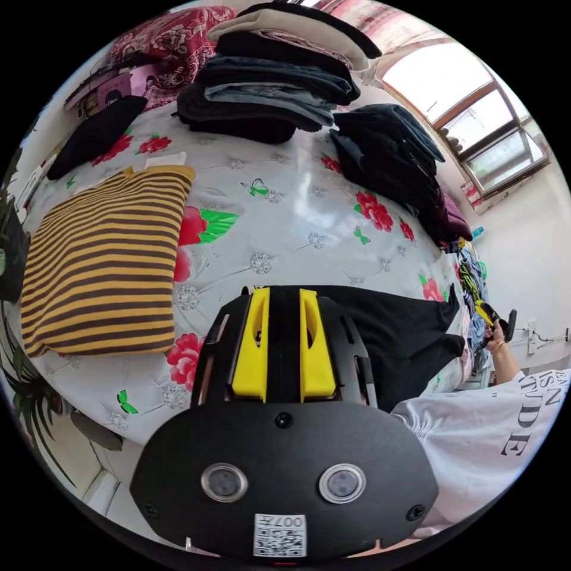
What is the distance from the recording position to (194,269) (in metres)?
0.249

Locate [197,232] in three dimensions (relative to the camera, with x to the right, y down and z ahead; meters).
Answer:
(-0.161, -0.099, 0.262)

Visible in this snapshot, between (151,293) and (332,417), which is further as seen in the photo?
(151,293)

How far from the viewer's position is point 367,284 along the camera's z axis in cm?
38.1

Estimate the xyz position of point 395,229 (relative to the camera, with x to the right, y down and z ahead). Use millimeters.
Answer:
(382, -212, 503)

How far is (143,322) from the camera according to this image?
154mm

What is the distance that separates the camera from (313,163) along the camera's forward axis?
0.430 meters

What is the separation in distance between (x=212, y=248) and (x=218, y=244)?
0.043ft

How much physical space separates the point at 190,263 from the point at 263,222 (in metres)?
0.158

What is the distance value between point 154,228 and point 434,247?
1.030 m

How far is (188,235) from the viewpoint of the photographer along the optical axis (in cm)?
25.4

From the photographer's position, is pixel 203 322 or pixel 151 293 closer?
pixel 151 293

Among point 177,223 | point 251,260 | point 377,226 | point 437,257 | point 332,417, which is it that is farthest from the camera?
point 437,257

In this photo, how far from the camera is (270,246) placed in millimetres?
308

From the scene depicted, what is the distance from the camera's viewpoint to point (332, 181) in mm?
435

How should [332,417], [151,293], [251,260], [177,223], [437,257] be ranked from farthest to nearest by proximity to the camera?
[437,257]
[251,260]
[177,223]
[151,293]
[332,417]

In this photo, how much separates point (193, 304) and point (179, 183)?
0.214 meters

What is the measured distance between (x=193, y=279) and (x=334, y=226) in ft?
1.084

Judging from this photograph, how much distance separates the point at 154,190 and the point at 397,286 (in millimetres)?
603

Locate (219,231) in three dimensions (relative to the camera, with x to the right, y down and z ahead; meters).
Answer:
(-0.125, -0.103, 0.278)

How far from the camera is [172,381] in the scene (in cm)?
19.5

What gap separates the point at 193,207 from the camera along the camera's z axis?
26.7cm

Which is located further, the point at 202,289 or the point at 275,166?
the point at 275,166
